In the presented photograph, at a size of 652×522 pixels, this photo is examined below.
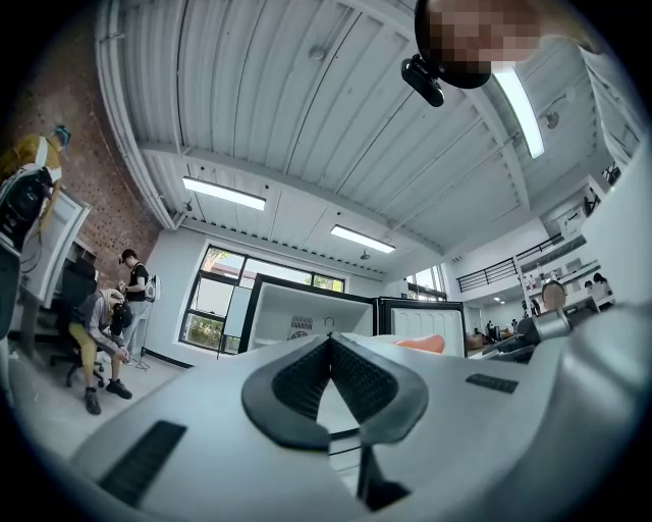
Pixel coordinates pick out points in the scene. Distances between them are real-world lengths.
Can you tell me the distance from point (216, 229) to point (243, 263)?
96.8cm

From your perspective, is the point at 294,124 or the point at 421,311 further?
the point at 294,124

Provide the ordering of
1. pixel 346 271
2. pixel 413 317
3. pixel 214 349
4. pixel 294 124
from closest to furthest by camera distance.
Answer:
pixel 413 317 → pixel 294 124 → pixel 214 349 → pixel 346 271

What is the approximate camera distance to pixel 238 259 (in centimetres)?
327.3

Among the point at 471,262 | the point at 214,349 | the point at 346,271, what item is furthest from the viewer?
the point at 471,262

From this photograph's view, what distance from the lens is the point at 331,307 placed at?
544mm

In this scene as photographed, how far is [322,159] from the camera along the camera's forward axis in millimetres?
1573

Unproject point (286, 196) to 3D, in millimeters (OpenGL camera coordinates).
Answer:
(-590, 931, -2098)

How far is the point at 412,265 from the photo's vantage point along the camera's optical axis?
3.688 m

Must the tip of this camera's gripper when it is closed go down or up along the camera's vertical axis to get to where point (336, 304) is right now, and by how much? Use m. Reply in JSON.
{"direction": "down", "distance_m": 0.097}

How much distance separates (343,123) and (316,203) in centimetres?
115.5

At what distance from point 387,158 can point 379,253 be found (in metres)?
2.205

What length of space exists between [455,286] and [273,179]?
7.184 m

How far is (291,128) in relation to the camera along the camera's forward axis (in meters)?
1.259

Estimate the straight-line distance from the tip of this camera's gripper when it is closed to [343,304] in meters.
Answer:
0.409

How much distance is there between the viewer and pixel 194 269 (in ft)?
8.657

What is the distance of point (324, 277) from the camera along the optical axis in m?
3.927

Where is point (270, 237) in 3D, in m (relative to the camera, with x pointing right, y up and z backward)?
(-1.198, 0.491, -3.104)

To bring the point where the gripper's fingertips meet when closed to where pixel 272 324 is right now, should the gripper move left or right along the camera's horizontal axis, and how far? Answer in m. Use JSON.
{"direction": "left", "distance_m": 0.218}

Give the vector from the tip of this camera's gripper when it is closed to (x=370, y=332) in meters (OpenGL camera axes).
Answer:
(0.136, -0.191, -0.369)

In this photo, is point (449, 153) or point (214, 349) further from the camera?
point (214, 349)

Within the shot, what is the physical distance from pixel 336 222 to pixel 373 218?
0.646 meters

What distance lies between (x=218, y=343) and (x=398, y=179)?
433.2cm

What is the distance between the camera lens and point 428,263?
3341mm

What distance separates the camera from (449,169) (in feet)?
4.679

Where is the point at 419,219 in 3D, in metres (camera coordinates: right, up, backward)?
(1.512, 0.671, -2.274)

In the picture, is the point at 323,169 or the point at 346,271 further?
the point at 346,271
